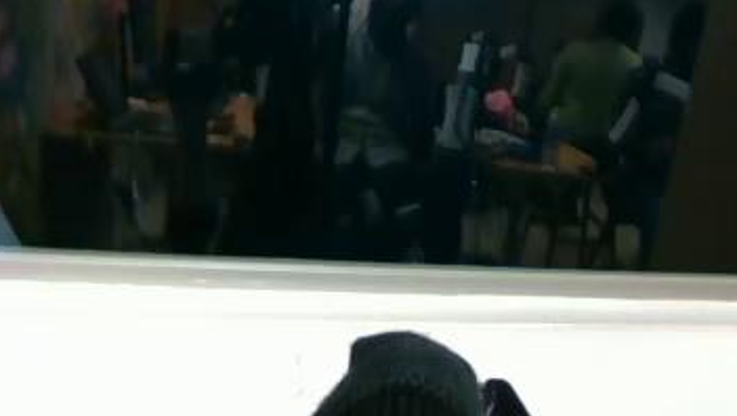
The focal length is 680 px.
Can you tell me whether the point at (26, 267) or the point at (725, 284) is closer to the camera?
the point at (26, 267)

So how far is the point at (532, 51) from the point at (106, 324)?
36.0 cm

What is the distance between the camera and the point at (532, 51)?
50.2 cm

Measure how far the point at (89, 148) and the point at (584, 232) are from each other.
37.7 cm

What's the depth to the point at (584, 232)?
55.7 cm

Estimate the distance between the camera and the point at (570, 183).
54.2 cm

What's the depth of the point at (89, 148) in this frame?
47.5 cm

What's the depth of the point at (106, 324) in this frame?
49.9 cm

